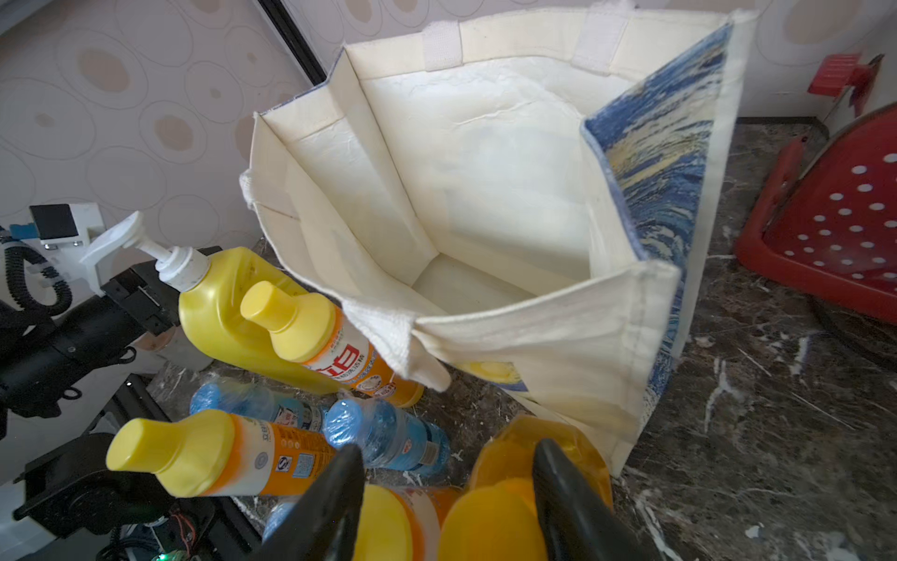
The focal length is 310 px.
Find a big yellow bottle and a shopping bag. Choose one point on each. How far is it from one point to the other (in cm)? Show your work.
Big yellow bottle: pixel (219, 452), depth ~ 22.1 cm
Shopping bag: pixel (484, 188), depth ~ 36.7 cm
Offset in the image plane ~ 29.6 cm
Depth offset = 36.7 - 22.1 = 14.6 cm
Total distance = sqrt(offset in the image plane**2 + depth offset**2) = sqrt(29.6**2 + 14.6**2) = 33.0 cm
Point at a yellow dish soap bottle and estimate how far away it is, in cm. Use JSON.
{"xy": [213, 279], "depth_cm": 28.2}
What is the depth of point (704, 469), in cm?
27.5
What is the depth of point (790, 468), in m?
0.257
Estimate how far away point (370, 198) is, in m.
0.350
